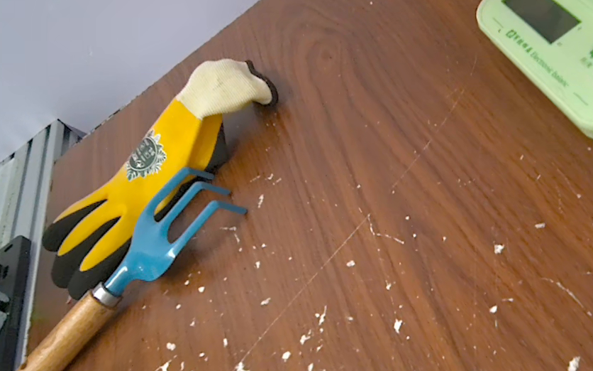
the electronic scale at pixel (590, 51) depth value: 24.9 cm.
Euclidean distance the electronic scale at pixel (590, 51) to pixel (405, 255): 14.8 cm.
dist pixel (215, 305) to pixel (222, 52): 33.3 cm.
pixel (215, 305) vs pixel (222, 52) nearer camera: Pixel (215, 305).
